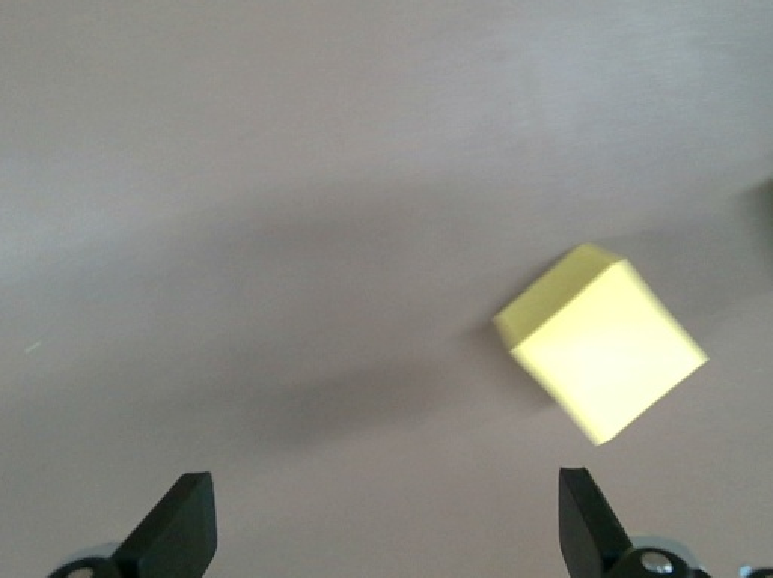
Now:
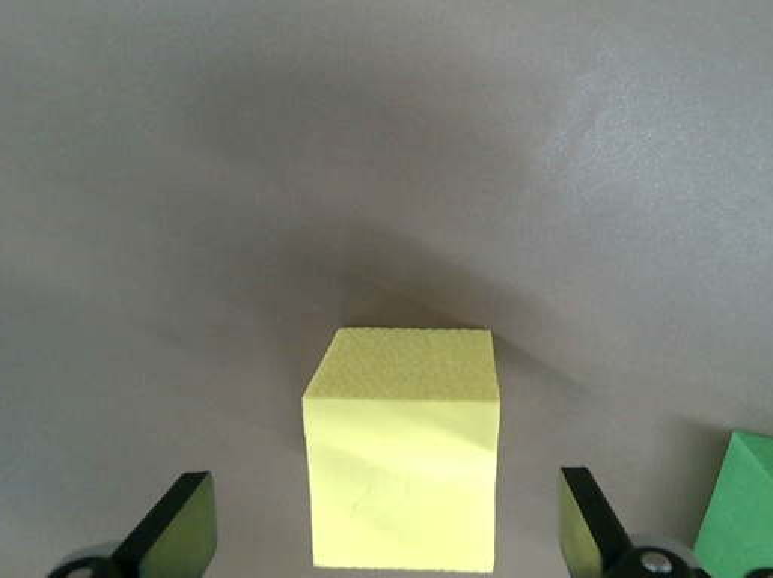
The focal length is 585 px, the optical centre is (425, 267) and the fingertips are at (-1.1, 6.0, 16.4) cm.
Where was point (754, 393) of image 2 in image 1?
[767, 143]
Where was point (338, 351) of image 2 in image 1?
[513, 318]
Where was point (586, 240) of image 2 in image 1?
[588, 144]
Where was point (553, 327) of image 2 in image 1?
[615, 209]
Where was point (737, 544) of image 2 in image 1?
out of view
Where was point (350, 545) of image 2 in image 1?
[607, 409]
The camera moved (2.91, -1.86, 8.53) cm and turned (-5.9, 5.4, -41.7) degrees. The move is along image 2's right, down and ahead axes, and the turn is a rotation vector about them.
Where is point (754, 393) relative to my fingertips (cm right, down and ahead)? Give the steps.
Same point in image 1: (767, 143)
Lens distortion: small
Without the rotation = (767, 143) rotated by (5.9, -5.4, 41.7) degrees = (718, 323)
Parallax in y = 323 - 393 = -70 px
Pixels from centre = 323 - 267 = 56 px
Depth = (focal length * move down - pixels from centre * move ahead) / parallax = (585 * (-1.86) - 56 * 8.53) / (-70) = (-1088.1 - 477.68) / (-70) = -1565.78 / (-70) = 22.4 cm
Right of the camera = (x - centre x) * depth / focal length = (754 - 425) * 22.4 / 585 = 12.6 cm
Down from the camera = (y - centre y) * depth / focal length = (393 - 267) * 22.4 / 585 = 4.8 cm
Offset = (right, down, depth) - fingertips = (12.6, 4.8, 22.4) - (-1.1, 6.0, 16.4) = (13.7, -1.2, 6.0) cm
Between the fingers? no
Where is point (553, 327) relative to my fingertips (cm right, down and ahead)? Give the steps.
Same point in image 1: (615, 209)
Lens distortion: small
Without the rotation = (615, 209) rotated by (5.9, -5.4, 41.7) degrees = (572, 275)
Parallax in y = 275 - 327 = -52 px
Pixels from centre = 275 - 267 = 8 px
Depth = (focal length * move down - pixels from centre * move ahead) / parallax = (585 * (-1.86) - 8 * 8.53) / (-52) = (-1088.1 - 68.24) / (-52) = -1156.34 / (-52) = 22.2 cm
Right of the camera = (x - centre x) * depth / focal length = (553 - 425) * 22.2 / 585 = 4.9 cm
Down from the camera = (y - centre y) * depth / focal length = (327 - 267) * 22.2 / 585 = 2.3 cm
Offset = (right, down, depth) - fingertips = (4.9, 2.3, 22.2) - (-1.1, 6.0, 16.4) = (6.0, -3.7, 5.8) cm
Between the fingers? no
